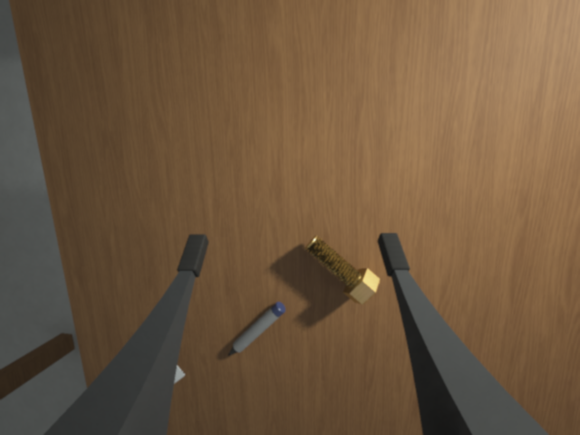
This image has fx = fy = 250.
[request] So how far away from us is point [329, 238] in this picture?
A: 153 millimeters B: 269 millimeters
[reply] B: 269 millimeters
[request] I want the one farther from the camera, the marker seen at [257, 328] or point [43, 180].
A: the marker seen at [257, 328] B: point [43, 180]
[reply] B: point [43, 180]
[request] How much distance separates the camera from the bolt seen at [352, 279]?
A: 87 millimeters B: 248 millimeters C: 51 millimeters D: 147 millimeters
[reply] B: 248 millimeters
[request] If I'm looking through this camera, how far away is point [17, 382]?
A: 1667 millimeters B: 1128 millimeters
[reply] B: 1128 millimeters
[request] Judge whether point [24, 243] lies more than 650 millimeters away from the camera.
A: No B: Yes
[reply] B: Yes
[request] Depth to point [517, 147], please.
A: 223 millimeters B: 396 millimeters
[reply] A: 223 millimeters
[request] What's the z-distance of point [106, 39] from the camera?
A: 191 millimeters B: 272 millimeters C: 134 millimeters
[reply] B: 272 millimeters
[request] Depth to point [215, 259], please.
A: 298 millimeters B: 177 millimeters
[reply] A: 298 millimeters
